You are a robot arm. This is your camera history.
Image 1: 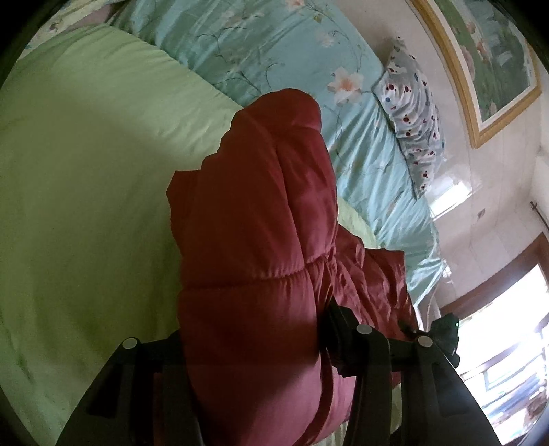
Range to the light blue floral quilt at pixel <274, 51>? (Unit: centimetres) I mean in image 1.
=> 32.6 cm
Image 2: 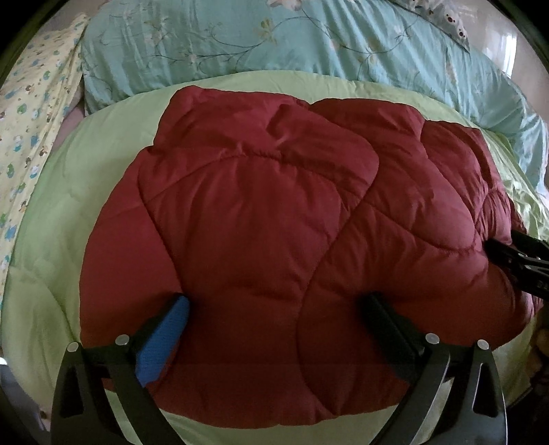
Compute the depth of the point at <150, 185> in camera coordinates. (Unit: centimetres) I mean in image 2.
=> 13.3 cm
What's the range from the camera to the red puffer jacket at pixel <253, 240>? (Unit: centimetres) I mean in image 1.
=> 7.3 cm
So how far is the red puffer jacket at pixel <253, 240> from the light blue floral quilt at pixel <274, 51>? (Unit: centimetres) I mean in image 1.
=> 45.4 cm
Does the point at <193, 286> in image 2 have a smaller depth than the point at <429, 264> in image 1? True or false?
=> True
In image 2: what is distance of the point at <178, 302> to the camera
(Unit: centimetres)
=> 9.6 cm
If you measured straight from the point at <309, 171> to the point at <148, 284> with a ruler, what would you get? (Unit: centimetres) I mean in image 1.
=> 15.0 cm
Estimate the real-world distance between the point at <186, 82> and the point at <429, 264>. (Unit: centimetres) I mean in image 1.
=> 151.7 cm
